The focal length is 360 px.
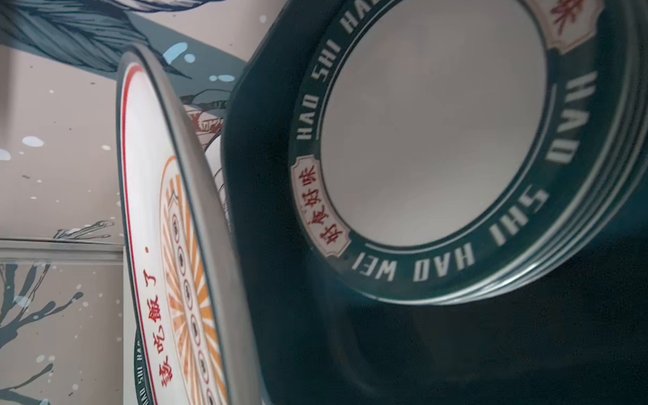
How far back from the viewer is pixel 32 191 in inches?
18.85

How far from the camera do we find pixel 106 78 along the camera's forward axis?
0.321 m

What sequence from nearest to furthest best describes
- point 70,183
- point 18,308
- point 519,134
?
point 519,134 → point 70,183 → point 18,308

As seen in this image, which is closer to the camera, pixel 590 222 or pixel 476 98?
pixel 590 222

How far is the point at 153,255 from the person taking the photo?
0.184 meters

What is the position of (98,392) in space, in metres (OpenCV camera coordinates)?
(-0.479, 0.379, 0.671)

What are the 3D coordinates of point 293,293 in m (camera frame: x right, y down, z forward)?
(-0.024, 0.063, 0.262)

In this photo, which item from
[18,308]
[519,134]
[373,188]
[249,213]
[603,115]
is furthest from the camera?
[18,308]

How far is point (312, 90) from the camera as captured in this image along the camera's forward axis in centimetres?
26.0

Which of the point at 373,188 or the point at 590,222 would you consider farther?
the point at 373,188

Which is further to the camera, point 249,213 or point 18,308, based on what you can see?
point 18,308

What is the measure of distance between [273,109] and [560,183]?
0.205 m

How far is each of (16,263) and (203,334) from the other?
765mm

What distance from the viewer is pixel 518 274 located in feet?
0.519

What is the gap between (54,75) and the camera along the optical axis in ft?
0.994

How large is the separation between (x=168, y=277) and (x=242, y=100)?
6.30 inches

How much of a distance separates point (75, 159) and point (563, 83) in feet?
1.653

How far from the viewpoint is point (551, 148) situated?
15.7 cm

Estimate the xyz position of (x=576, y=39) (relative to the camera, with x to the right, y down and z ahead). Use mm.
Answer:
(90, -56, 155)

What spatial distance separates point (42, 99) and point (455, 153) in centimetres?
38.5

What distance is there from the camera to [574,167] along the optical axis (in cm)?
14.9

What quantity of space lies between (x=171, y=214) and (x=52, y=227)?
640 mm

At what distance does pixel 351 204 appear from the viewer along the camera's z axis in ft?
0.743
